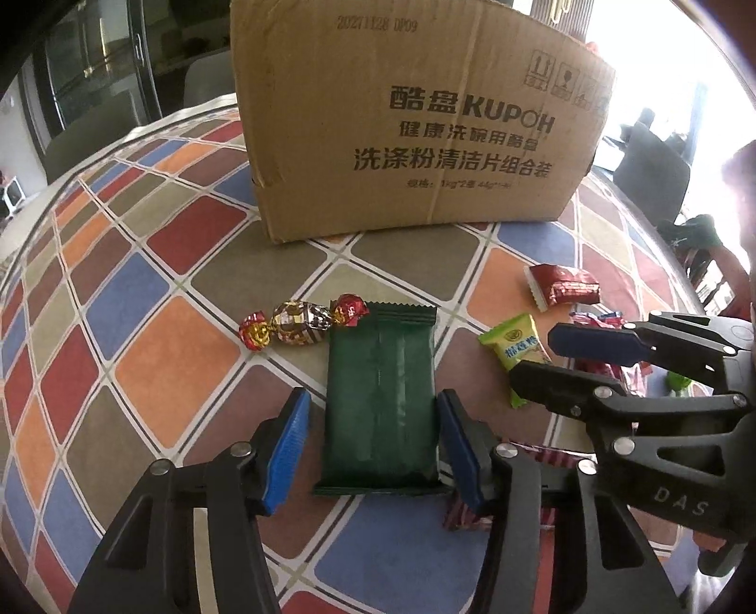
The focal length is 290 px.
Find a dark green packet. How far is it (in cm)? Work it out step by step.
Position in the image: (382, 421)
Edges: (327, 399), (433, 398)
Size in pixels = √((433 - 327)² + (399 - 398)²) = 106 px
True size ≈ 4.5 cm
Distance = focal length × true size / size in pixels = 290 × 4.5 / 106 = 12.3 cm
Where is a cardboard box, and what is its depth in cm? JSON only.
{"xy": [382, 114], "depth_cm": 10.8}
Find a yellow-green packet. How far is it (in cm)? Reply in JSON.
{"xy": [515, 342], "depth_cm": 13.1}
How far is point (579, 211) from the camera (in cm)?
22.9
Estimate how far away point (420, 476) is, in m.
0.102
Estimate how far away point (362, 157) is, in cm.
12.7
